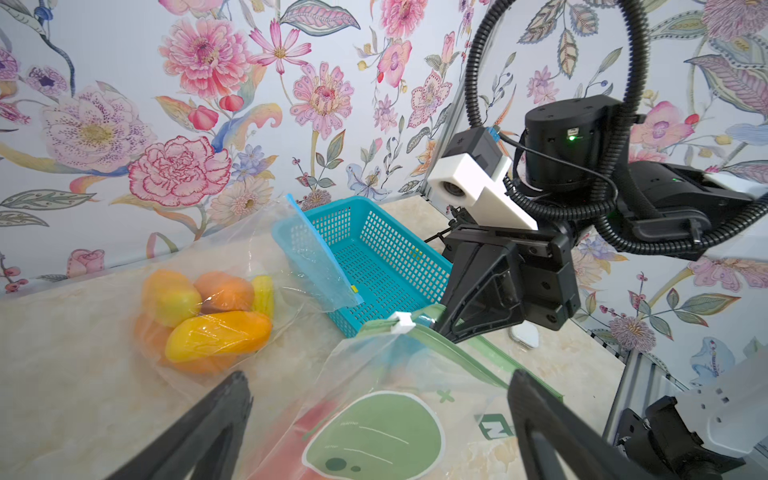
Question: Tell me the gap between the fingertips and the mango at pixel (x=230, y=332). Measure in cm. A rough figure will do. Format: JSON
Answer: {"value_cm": 30}

